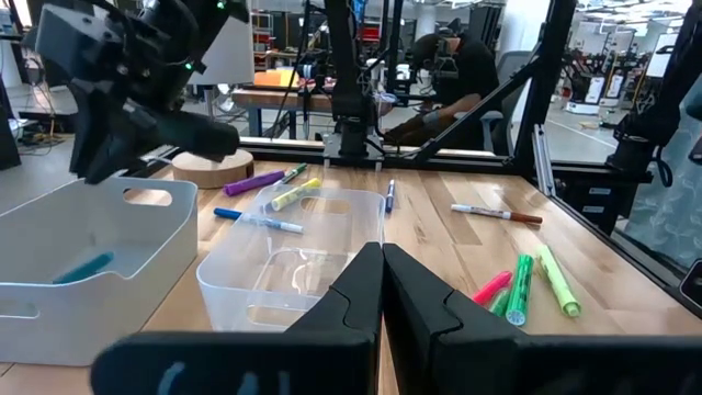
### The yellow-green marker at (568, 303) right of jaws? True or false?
True

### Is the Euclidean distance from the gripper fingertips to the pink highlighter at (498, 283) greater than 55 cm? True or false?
False

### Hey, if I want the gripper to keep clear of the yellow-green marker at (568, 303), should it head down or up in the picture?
Up

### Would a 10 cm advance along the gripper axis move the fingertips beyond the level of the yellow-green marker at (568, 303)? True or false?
False

